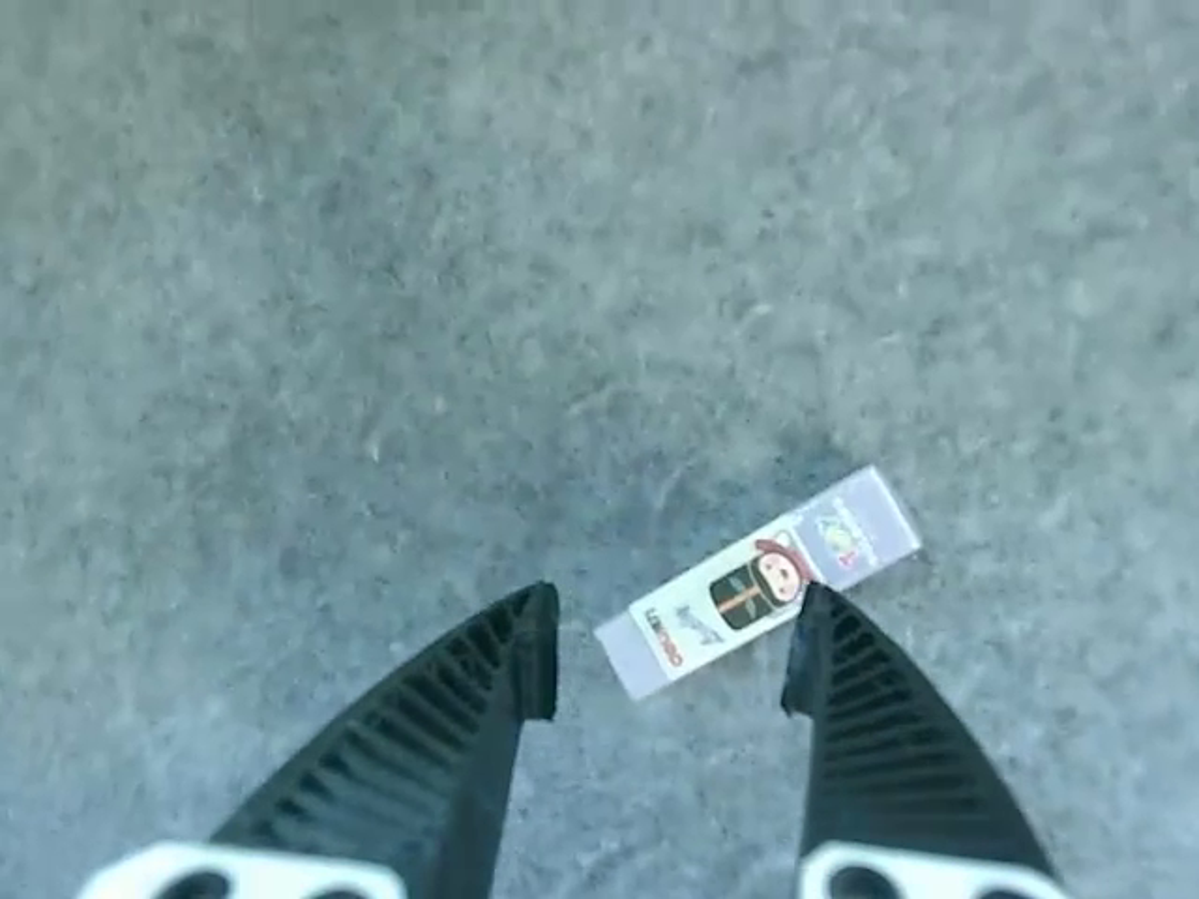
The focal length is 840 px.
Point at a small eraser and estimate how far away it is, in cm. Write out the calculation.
Position in the image: (851, 532)
Endpoints: (610, 662), (900, 504)
Apparent span = sqrt((900 - 610)^2 + (662 - 504)^2) = 330 px
Physical span: about 5.9 cm
Distance from the camera = focal length * physical span / apparent span = 840 * 5.9 / 330 = 15.0 cm
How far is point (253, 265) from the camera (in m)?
0.192
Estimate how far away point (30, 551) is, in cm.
21.9
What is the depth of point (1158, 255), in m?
0.138
